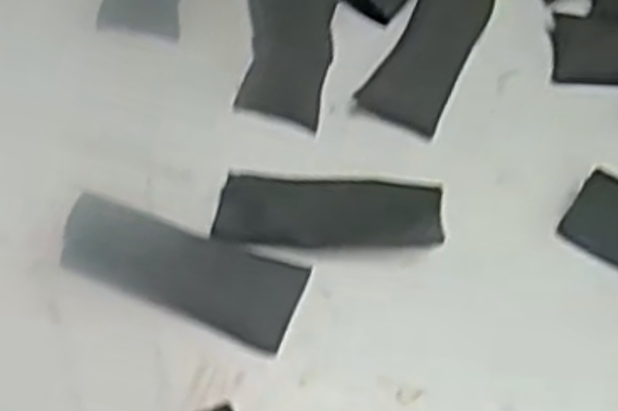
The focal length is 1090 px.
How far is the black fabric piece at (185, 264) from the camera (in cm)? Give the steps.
Endpoints: (64, 232), (295, 313)
Physical size ≈ 10.7 cm
Size in the image = √((295 − 64)² + (313 − 232)²) = 245 px
Distance = focal length × physical size ÷ size in the image = 1090 × 10.7 ÷ 245 = 47.6 cm
